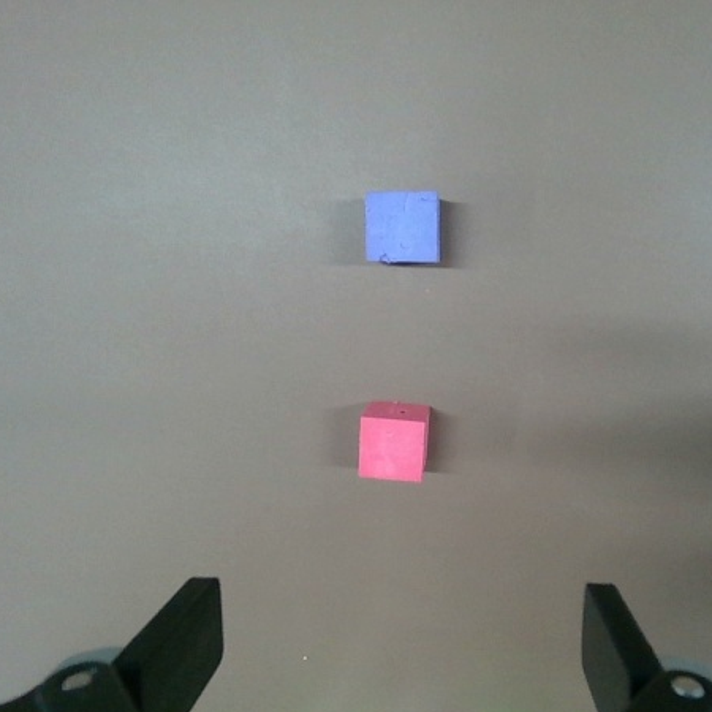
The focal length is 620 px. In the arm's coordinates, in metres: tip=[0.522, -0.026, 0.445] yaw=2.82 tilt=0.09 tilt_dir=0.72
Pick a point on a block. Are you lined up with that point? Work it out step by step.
Block: pixel (402, 220)
Spot straight below the gripper: (452, 372)
Gap right in the image ≈ -0.039 m
Gap up in the image ≈ 0.142 m
Image right, in the arm's axes = (cos(yaw), sin(yaw)) = (cos(2.82), sin(2.82)) = (-0.949, 0.316)
Image up, in the arm's axes = (-sin(yaw), cos(yaw)) = (-0.316, -0.949)
Move = gap right × image right + gap up × image up = -0.039 × (-0.949, 0.316) + 0.142 × (-0.316, -0.949) = (-0.008, -0.147) m
Target = tip + move = (0.522, -0.026) + (-0.008, -0.147) = (0.514, -0.173) m
Distance to move = √((-0.008)² + (-0.147)²) = 0.147 m
Lined up (within 0.02 m)? 0.147 ≥ 0.02, so no
